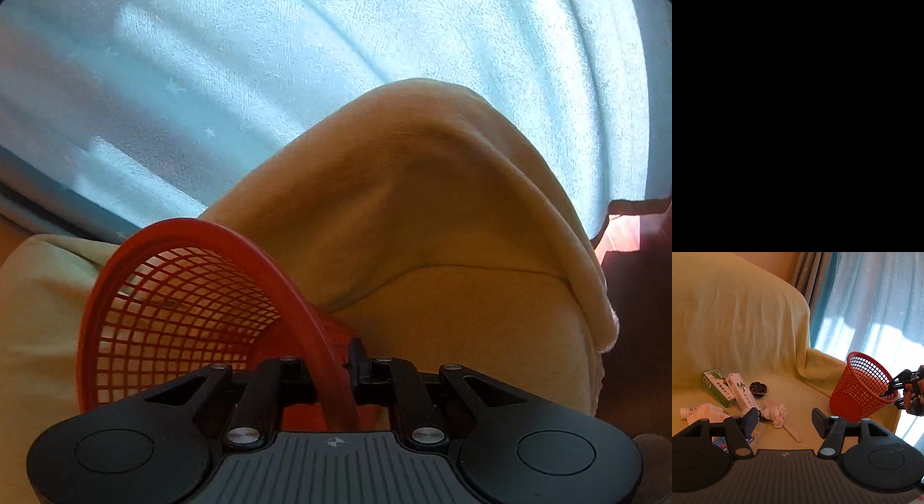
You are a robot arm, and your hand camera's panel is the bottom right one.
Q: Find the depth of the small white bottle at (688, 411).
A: 9.5 inches, roughly.
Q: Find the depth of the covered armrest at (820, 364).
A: 27.7 inches, roughly.
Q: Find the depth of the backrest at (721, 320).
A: 12.7 inches, roughly.
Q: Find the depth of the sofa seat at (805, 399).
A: 22.6 inches, roughly.
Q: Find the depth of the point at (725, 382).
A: 14.5 inches, roughly.
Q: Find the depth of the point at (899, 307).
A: 23.3 inches, roughly.
